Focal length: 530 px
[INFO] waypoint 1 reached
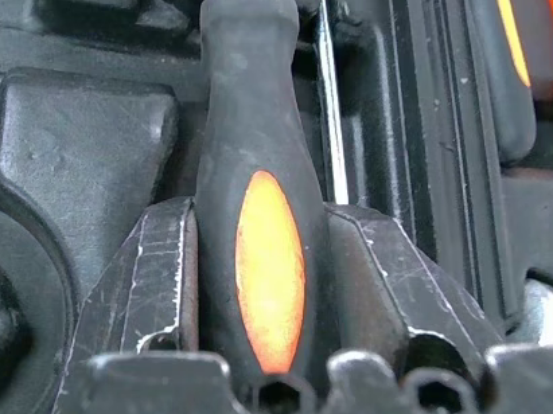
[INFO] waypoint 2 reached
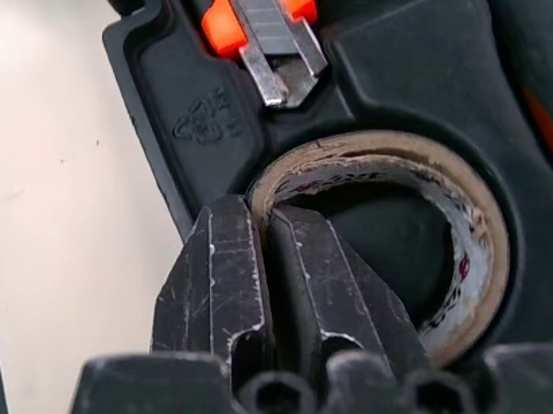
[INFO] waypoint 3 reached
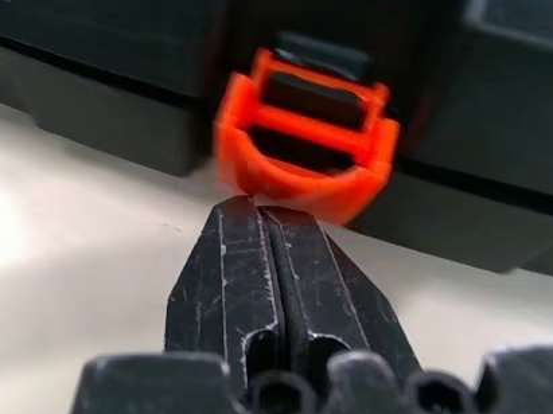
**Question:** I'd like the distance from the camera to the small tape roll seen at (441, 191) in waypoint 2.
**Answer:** Around 4.6 in.

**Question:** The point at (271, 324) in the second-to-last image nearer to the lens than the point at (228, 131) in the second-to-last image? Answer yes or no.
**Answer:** Yes.

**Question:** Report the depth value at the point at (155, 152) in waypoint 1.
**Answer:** Around 4.3 in.

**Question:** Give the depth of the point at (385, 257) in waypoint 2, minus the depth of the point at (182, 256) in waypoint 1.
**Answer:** 1.4 in.

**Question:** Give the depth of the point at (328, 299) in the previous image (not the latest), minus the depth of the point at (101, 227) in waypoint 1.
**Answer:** -1.2 in.

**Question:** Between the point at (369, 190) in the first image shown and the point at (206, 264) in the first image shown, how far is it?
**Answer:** Around 2.1 in.

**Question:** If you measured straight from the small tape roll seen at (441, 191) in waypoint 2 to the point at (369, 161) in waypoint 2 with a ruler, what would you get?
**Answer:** Around 0.7 in.

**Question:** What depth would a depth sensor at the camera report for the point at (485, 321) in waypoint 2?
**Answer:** Around 4.2 in.

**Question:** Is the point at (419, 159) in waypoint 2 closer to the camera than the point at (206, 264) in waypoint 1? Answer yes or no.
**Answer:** No.

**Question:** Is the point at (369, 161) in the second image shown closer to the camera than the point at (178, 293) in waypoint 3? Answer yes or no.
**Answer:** No.

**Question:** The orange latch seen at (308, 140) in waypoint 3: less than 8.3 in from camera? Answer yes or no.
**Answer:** Yes.

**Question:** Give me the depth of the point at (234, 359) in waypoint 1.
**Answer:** Around 3.2 in.

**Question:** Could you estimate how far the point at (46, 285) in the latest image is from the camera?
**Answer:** Around 4.1 in.

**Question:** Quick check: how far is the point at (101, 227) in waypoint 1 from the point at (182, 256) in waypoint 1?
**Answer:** Around 1.1 in.

